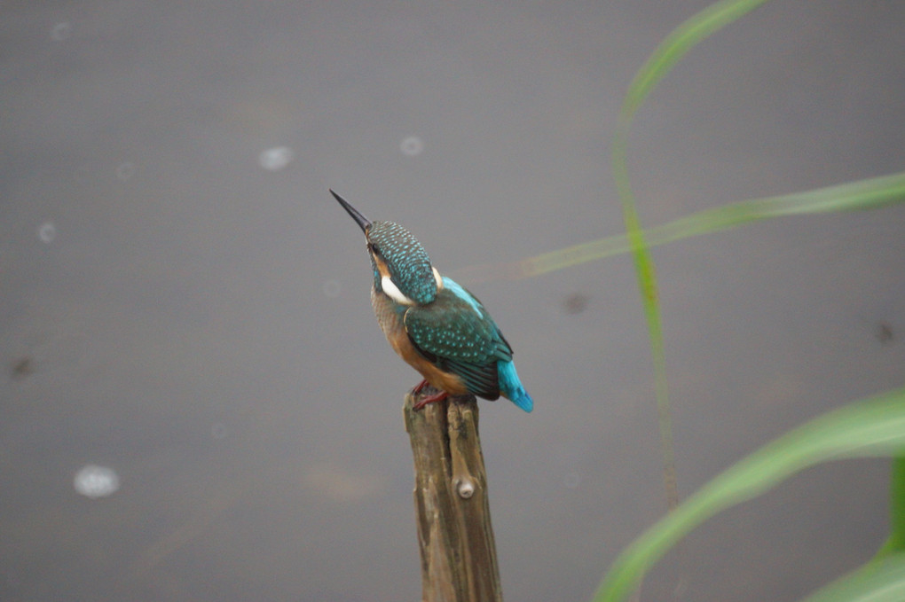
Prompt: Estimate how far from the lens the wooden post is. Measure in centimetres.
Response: ~58.7 cm

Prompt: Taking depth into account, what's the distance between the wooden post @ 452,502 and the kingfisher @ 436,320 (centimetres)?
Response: ~9.6 cm

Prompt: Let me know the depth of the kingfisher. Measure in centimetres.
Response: ~62.3 cm

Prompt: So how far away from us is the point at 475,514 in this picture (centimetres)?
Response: ~58.5 cm

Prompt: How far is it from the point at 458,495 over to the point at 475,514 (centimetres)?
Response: ~1.3 cm

